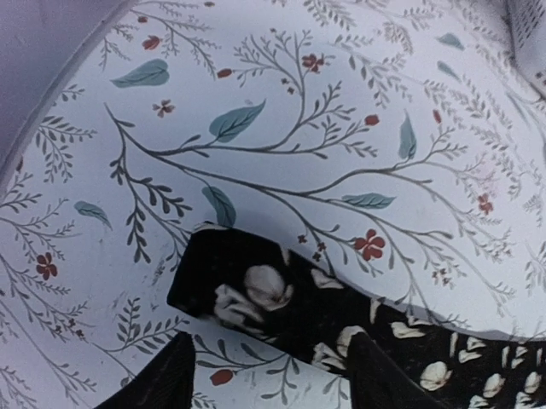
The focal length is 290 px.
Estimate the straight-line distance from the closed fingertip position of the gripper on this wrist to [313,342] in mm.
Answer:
31

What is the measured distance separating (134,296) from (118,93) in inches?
4.23

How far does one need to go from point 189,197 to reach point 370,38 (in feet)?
0.502

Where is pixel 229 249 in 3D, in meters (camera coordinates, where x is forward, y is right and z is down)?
(0.120, -0.017, 0.020)

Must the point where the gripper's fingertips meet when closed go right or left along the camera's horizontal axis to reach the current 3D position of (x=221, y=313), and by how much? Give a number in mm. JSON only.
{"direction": "left", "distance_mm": 21}

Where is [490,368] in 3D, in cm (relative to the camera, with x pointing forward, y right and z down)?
(11.8, 13.1, 10.0)

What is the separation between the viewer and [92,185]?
4.98 inches

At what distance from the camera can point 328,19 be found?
16.6cm

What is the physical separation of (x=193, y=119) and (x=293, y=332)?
0.111m

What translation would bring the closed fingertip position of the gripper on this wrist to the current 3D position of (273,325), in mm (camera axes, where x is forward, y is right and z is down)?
(21, 1, 1)

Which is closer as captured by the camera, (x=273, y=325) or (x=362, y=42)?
(x=273, y=325)

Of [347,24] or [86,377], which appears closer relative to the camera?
[86,377]

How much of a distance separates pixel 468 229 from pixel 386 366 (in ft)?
0.393

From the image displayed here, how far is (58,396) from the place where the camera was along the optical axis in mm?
100

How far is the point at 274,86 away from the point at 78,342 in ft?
0.546

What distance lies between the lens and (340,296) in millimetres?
122

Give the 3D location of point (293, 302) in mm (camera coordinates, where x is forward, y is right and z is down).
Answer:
(117, 10, 43)

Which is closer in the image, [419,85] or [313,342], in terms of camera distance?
[313,342]

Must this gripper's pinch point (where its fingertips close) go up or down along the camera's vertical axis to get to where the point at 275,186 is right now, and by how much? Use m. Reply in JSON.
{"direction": "up", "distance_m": 0.058}

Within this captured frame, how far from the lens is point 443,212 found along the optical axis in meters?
0.145

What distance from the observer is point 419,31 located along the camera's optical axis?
0.577 ft

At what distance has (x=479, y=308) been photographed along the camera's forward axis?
135 mm

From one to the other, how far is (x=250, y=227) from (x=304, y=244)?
2.6 cm

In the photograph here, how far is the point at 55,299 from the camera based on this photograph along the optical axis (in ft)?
0.368

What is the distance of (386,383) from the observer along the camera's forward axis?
6.1 centimetres
